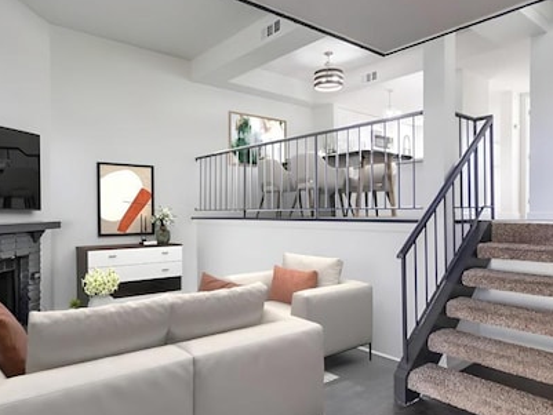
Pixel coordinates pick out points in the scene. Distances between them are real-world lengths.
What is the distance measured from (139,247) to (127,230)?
523 millimetres

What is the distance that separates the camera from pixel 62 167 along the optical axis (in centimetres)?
542

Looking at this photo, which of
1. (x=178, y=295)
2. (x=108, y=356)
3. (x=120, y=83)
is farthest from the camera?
(x=120, y=83)

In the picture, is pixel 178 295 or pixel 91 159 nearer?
pixel 178 295

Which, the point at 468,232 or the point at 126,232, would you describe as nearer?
the point at 468,232

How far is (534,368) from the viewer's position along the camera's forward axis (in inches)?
109

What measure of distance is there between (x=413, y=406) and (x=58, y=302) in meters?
4.49

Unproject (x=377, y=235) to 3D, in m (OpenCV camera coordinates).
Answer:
(0.96, 0.26, 4.21)

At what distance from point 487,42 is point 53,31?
5526mm

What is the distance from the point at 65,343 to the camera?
180 centimetres

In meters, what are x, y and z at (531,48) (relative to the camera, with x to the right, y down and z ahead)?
(3.08, -1.94, 5.35)

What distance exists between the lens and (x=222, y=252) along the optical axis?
250 inches

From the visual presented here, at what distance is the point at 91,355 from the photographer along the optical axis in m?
1.88

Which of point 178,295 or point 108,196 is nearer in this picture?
point 178,295

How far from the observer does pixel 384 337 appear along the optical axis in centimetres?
412

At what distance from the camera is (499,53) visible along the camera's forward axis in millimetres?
6093

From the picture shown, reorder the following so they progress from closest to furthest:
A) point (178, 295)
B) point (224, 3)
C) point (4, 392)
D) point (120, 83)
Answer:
point (4, 392), point (178, 295), point (224, 3), point (120, 83)

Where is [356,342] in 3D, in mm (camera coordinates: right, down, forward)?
(685, 1180, 3843)

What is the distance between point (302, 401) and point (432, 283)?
1.89 metres

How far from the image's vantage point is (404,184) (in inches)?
289

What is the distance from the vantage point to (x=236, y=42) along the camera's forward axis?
5878mm

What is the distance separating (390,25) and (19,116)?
14.0ft

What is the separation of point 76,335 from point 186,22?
4.76 meters
